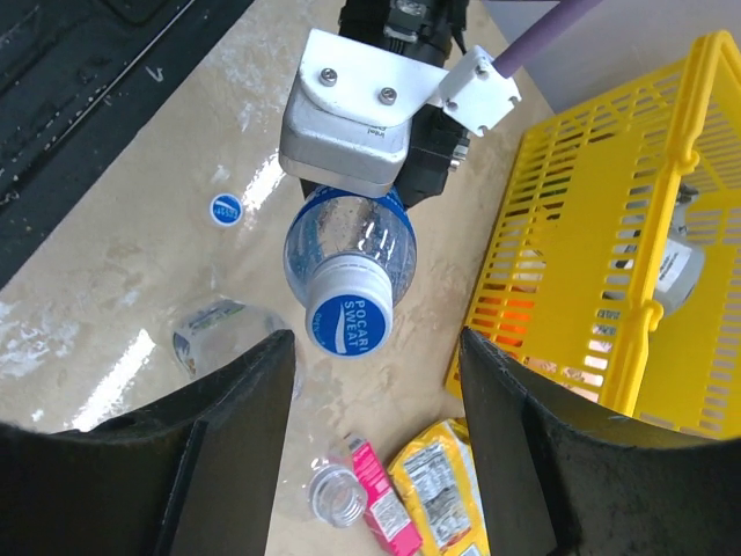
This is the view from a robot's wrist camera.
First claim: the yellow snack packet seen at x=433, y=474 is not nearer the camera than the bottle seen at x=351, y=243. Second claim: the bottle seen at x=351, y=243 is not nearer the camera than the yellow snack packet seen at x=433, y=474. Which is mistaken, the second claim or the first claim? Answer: The second claim.
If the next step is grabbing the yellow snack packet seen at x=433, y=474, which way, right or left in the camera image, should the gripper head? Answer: Right.
